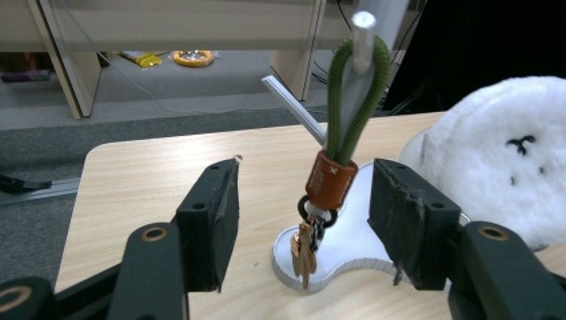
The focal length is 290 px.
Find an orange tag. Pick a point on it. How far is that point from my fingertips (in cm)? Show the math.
Where the fingertips would meet: pixel (307, 179), depth ≈ 11.4 cm
Orange tag: pixel (331, 179), depth ≈ 14.9 cm
Forward = object depth − fingertip depth = 14.9 − 11.4 = 3.5 cm
Right of the fingertips ≈ 1.5 cm
Down from the fingertips ≈ 0.2 cm
Total distance = √(forward² + right² + down²) = √(3.5² + 1.5² + 0.2²) = 3.8 cm
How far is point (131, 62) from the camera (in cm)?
195.9
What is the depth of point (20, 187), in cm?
104.7
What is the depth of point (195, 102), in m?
1.672
